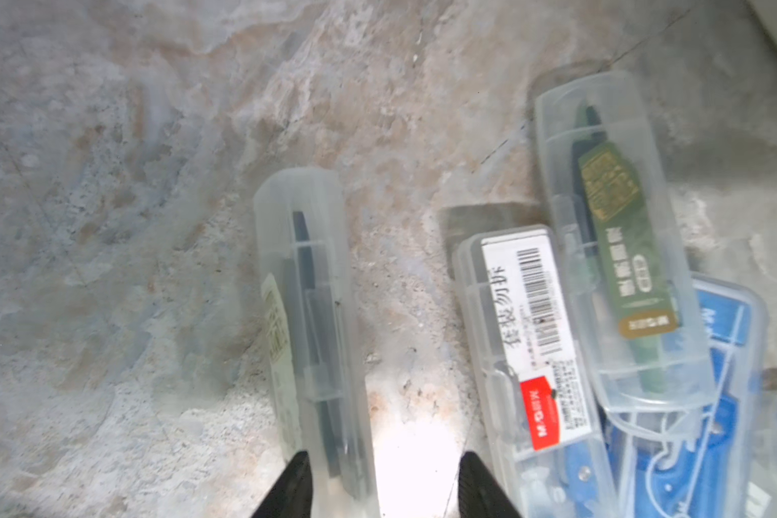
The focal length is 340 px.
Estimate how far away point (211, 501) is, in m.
0.138
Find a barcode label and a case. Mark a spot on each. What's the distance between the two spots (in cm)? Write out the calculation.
Barcode label: at (521, 267), depth ≈ 13.5 cm
Case: at (629, 281), depth ≈ 13.7 cm
Gap across the image ≈ 4.5 cm
Depth gap = 13.7 - 13.5 = 0.2 cm
Total distance = √(gap across the image² + depth gap²) = √(4.5² + 0.2²) = 4.5 cm
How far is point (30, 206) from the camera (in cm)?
12.9
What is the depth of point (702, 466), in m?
0.147
